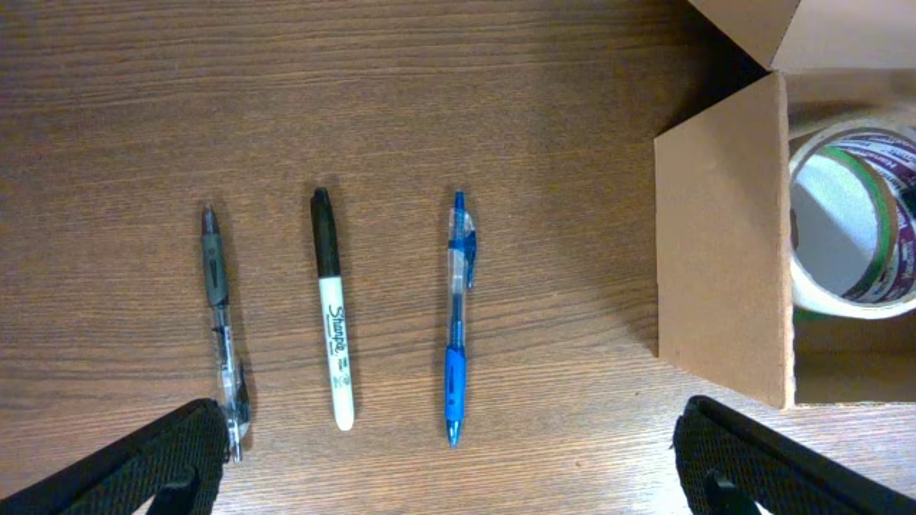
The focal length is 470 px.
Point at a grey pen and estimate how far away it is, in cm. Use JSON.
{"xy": [231, 374], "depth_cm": 26.0}
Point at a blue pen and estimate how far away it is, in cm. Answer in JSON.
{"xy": [463, 235], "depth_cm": 26.5}
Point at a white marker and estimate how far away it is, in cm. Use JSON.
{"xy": [322, 215], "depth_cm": 26.0}
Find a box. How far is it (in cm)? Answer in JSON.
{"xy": [835, 45], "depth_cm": 18.1}
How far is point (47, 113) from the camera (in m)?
0.263
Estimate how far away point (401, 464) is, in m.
0.268
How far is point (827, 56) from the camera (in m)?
0.182
